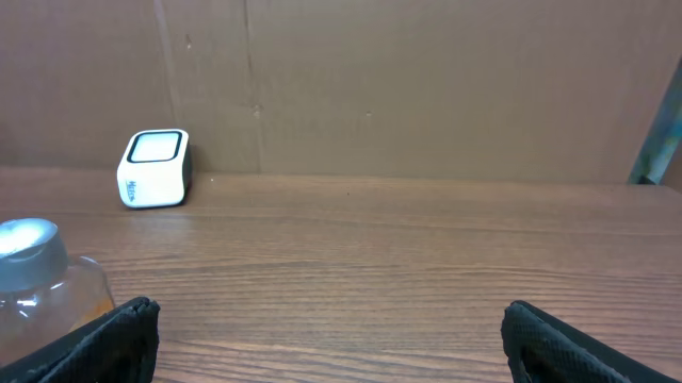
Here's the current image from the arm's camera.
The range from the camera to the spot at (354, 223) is 48.3 centimetres.
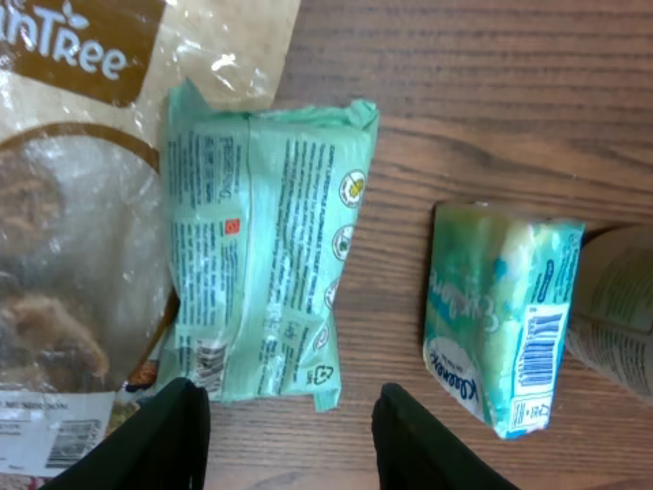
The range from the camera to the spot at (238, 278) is 15.5 centimetres.
